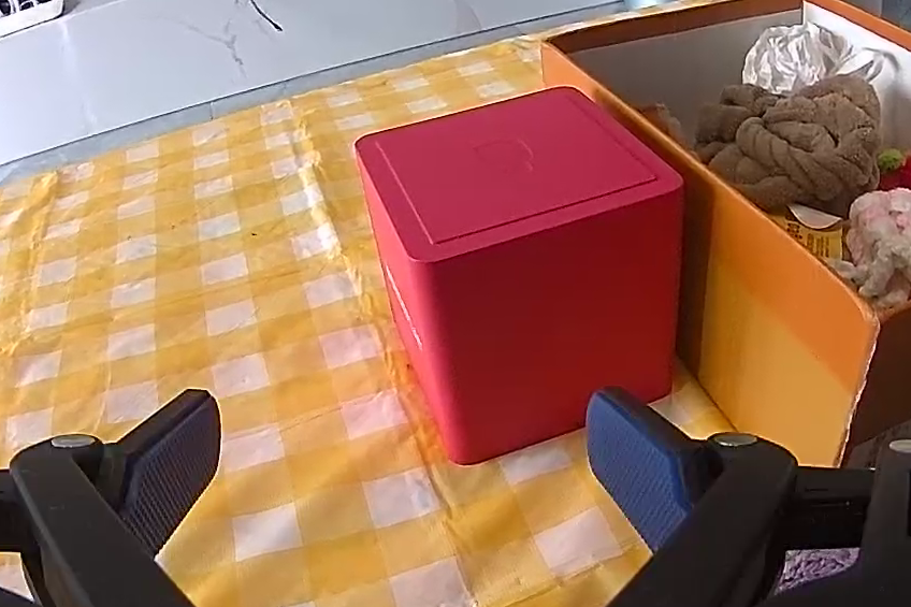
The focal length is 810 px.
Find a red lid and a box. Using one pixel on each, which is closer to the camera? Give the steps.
Red lid: pixel (479, 176), depth ≈ 34.4 cm
Box: pixel (526, 225), depth ≈ 30.6 cm
Compare the depths: 30.6 < 34.4
Answer: box
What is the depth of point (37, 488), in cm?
8.2
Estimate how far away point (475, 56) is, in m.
0.767
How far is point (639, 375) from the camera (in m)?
0.358
